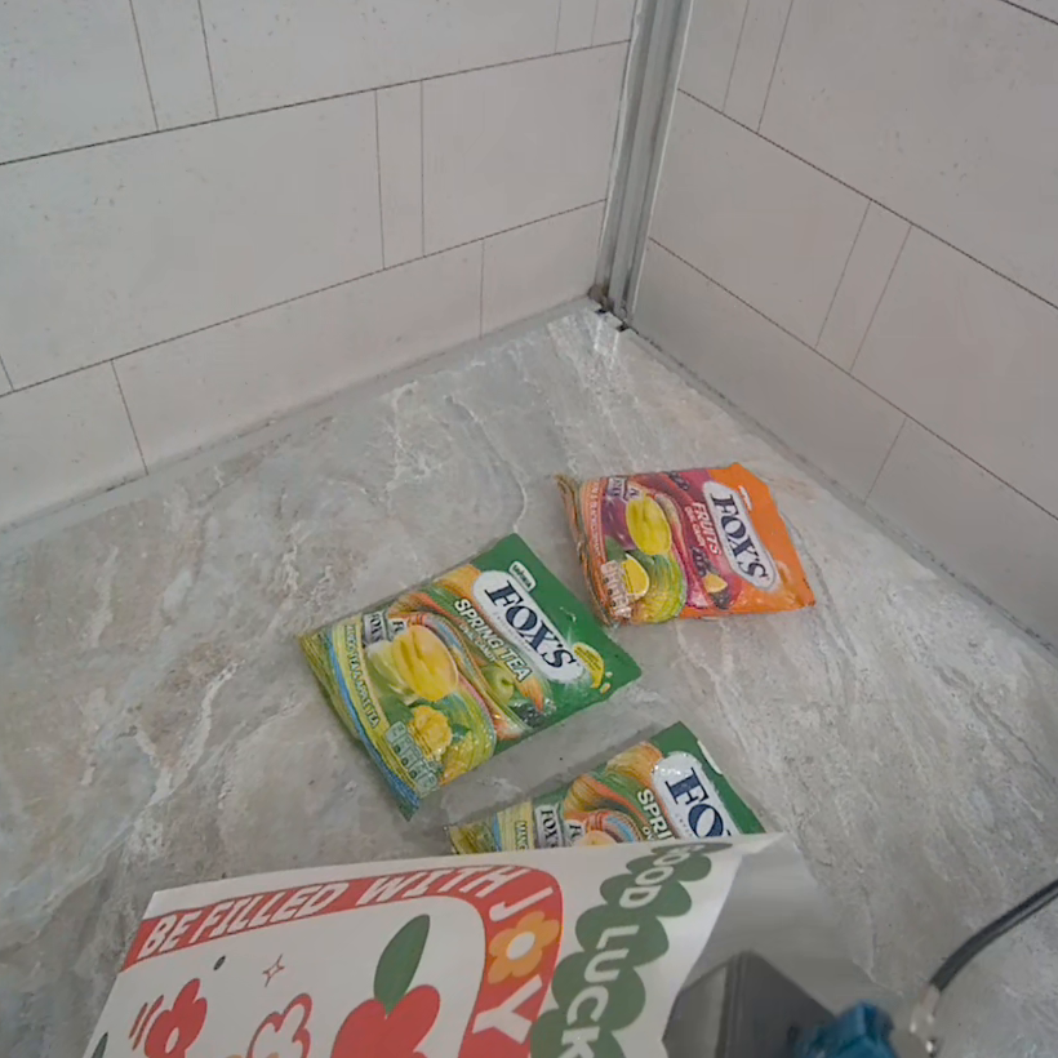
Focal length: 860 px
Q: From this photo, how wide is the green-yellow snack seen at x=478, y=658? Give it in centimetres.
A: About 11.5 cm across.
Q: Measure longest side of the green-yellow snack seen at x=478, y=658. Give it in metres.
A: Somewhere around 0.163 m.
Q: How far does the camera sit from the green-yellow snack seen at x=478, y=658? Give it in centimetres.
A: The green-yellow snack seen at x=478, y=658 sits about 51.3 cm away.
